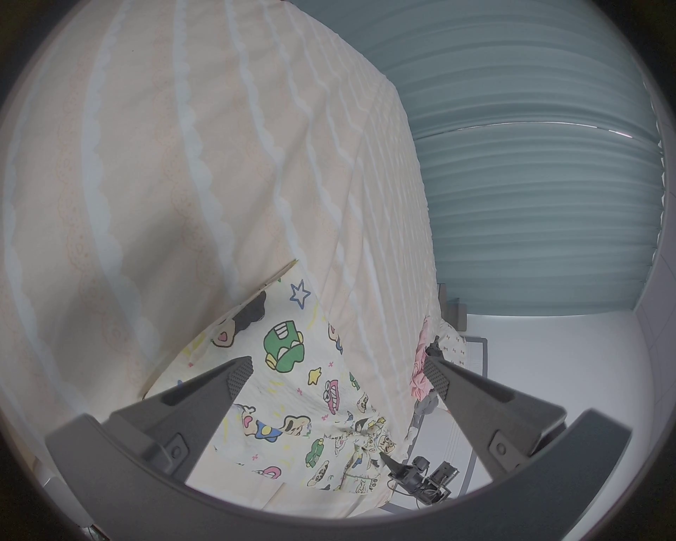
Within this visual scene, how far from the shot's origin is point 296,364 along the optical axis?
0.549ft

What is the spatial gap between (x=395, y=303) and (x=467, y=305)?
1674 mm

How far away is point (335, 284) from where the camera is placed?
0.809ft

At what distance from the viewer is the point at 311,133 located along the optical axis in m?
0.207

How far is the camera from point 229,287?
0.430 feet

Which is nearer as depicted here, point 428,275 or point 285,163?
point 285,163

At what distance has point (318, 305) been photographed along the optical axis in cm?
19.6

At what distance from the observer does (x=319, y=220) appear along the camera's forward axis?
0.220 metres

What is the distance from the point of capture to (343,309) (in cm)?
26.4

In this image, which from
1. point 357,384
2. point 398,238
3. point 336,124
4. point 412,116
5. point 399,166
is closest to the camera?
point 336,124

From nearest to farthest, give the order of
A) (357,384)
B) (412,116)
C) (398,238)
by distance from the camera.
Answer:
1. (357,384)
2. (398,238)
3. (412,116)

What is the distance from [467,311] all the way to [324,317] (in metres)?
2.041

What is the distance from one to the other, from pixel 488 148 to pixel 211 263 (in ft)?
4.748

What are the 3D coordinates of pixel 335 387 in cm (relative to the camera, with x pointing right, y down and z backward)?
(-0.2, 15.9, -22.3)

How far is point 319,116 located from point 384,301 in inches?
14.64

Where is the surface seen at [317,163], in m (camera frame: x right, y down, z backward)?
(-0.026, -0.140, -0.218)

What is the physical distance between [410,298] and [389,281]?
22.3cm

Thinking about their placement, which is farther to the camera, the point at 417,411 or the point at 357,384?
the point at 417,411

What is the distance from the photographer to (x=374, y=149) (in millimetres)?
388

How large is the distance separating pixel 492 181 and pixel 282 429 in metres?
1.513

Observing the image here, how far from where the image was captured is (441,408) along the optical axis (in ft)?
3.140

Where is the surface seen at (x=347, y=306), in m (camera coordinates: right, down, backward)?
(0.015, 0.054, -0.273)

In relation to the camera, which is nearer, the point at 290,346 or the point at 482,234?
the point at 290,346
